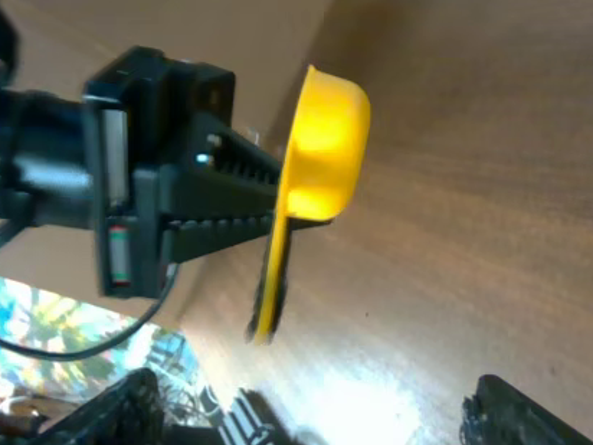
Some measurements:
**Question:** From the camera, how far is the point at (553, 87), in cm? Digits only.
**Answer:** 39.8

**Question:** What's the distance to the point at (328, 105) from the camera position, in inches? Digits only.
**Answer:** 7.0

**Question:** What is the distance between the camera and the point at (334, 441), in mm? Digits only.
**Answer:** 452

